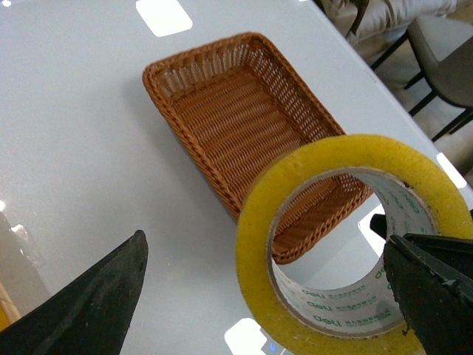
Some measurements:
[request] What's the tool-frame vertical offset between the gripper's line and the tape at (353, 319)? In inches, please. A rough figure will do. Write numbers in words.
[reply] Down by two inches
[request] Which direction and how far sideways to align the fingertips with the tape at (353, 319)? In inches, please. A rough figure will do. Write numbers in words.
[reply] Right by two inches
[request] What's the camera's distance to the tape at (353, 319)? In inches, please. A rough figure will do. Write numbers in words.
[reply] Five inches
